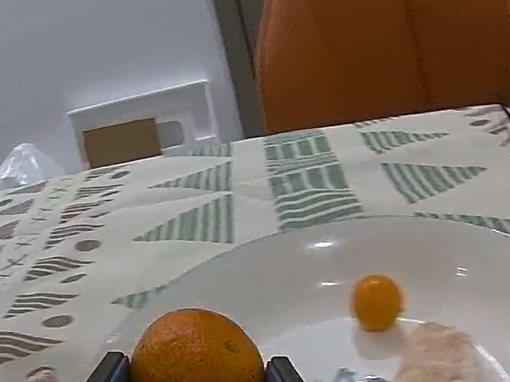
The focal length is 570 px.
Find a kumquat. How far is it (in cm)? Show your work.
Location: (377, 303)
Edges: (377, 274), (377, 332)
Size in pixels = 332 - 274 = 58 px
Real size ≈ 2.7 cm
Depth = focal length * real size / size in pixels = 570 * 2.7 / 58 = 26.5 cm
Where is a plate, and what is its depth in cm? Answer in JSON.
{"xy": [453, 261], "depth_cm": 24.7}
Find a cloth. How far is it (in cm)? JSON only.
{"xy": [1, 261], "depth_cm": 43.5}
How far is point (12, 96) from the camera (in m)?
1.81
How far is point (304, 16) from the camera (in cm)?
70.1
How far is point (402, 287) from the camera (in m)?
0.26
